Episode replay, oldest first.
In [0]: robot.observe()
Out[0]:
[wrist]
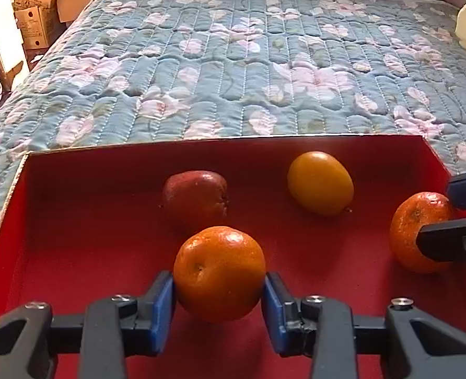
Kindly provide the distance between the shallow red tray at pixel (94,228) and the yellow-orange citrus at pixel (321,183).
0.123 m
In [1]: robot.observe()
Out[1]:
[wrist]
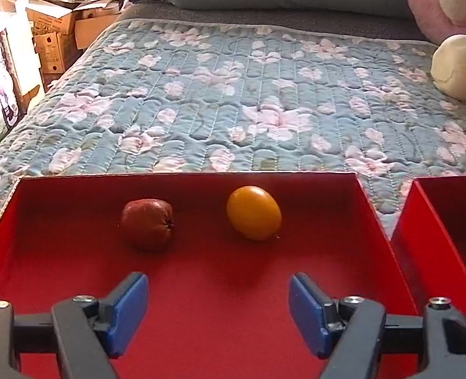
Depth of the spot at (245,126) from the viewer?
0.362 m
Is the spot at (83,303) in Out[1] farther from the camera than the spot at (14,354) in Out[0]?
yes
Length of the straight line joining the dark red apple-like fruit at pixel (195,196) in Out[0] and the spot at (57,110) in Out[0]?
0.165 m
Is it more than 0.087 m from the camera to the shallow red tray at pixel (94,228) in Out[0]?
yes
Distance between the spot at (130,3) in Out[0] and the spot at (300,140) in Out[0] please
0.354 m
